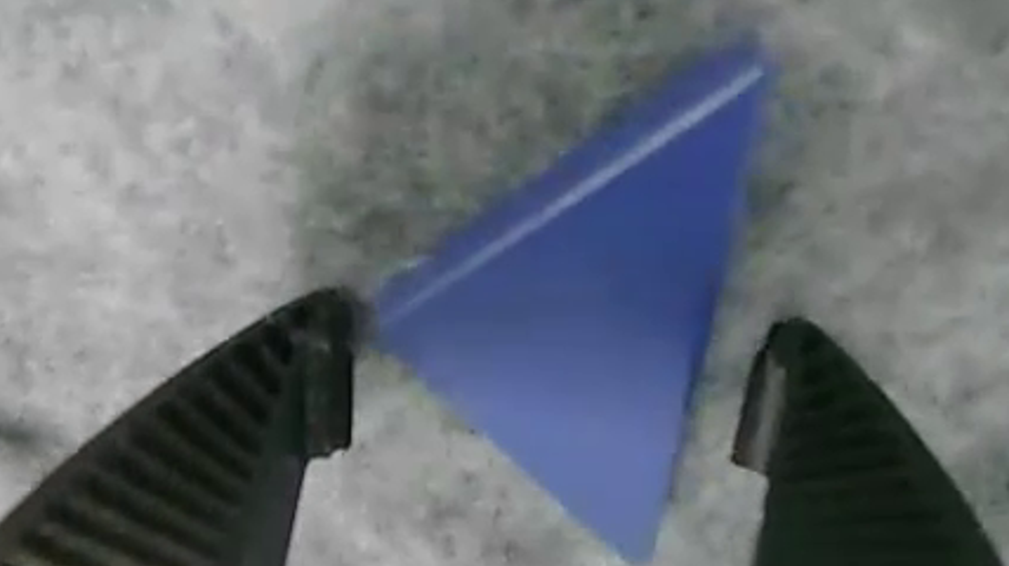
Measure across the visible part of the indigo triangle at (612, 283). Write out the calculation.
Actual size ≈ 2.9 cm
Edge pixels: (444, 241), (716, 309)
Size in pixels = √((716 - 444)² + (309 - 241)²) = 280 px
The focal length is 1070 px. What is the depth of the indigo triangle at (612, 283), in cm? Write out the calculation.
Depth = focal length × actual size / size in pixels = 1070 × 2.9 / 280 = 11.1 cm
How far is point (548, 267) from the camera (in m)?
0.112
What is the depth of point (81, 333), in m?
0.120
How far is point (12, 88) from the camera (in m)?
0.104
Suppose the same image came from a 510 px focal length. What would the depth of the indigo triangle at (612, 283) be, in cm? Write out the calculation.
Depth = focal length × actual size / size in pixels = 510 × 2.9 / 280 = 5.3 cm
